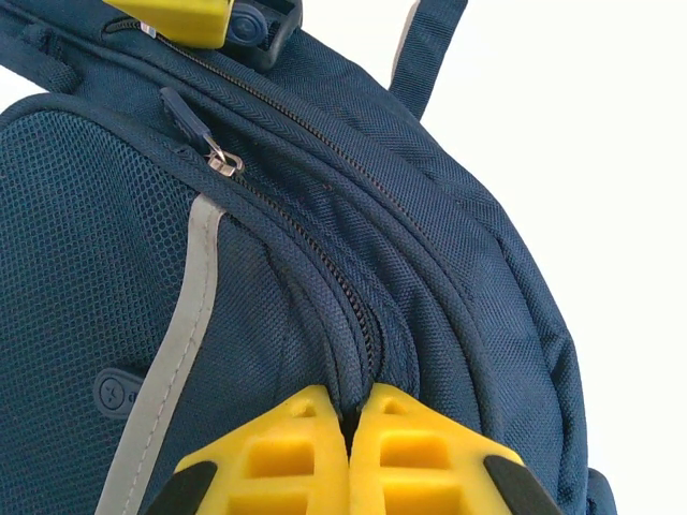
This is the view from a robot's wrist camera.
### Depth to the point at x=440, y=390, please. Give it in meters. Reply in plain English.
Close to 0.100 m.

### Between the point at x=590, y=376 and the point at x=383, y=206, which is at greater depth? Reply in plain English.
the point at x=590, y=376

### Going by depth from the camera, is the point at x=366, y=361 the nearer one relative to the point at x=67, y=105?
yes

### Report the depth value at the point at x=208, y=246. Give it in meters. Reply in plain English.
It's 0.102 m away.

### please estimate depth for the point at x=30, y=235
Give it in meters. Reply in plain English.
Around 0.121 m.

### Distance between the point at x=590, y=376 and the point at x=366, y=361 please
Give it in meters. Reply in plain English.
roughly 0.158 m

